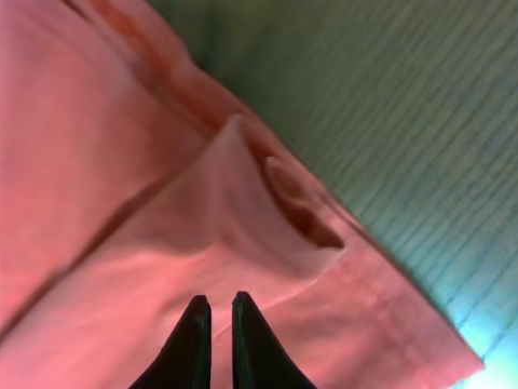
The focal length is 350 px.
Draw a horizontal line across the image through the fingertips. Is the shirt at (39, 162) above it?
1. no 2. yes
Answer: 2.
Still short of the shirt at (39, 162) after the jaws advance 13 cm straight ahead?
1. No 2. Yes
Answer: 1.
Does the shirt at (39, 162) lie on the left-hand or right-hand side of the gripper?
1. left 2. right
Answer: 1.
